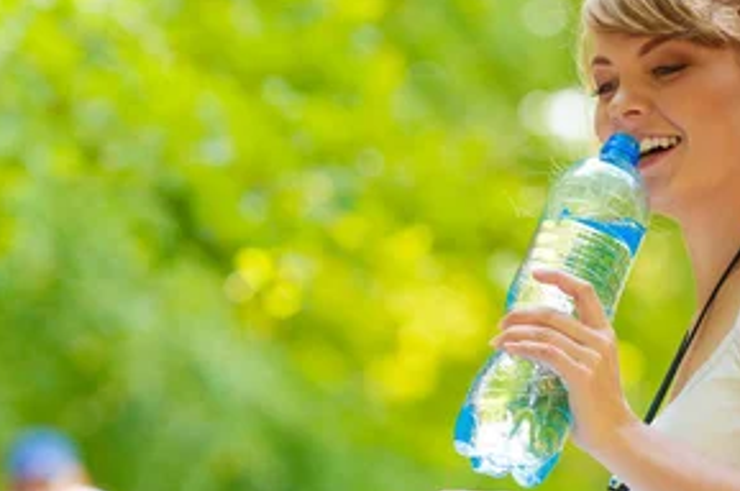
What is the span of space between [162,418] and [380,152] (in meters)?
1.58

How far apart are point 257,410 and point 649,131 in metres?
11.0

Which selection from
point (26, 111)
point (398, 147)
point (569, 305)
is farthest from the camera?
point (398, 147)

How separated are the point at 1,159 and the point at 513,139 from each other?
15.3 ft

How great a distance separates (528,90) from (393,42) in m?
0.70

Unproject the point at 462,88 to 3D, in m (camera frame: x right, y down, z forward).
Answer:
(0.39, -0.67, 18.18)

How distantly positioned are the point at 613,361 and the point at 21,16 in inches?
369

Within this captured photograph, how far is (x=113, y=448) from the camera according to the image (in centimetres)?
1612

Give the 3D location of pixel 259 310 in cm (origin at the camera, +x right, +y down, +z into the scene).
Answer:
(-44, 26, 1718)

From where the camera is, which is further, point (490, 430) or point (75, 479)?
point (75, 479)

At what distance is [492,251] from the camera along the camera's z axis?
59.6 ft

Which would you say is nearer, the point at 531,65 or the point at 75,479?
the point at 75,479

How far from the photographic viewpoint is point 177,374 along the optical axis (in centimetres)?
1544

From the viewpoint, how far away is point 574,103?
19.0m

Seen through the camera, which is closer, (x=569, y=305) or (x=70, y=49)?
(x=569, y=305)

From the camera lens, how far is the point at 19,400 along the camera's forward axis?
16038 millimetres

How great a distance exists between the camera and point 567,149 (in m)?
18.4

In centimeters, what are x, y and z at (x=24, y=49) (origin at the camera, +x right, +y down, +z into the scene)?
(-112, -63, 1383)

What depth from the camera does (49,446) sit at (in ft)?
47.8

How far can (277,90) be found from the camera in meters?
15.8

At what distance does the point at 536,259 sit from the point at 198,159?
10289mm

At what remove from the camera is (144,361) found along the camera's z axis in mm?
15268

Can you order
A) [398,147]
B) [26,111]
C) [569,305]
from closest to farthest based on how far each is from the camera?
[569,305] → [26,111] → [398,147]
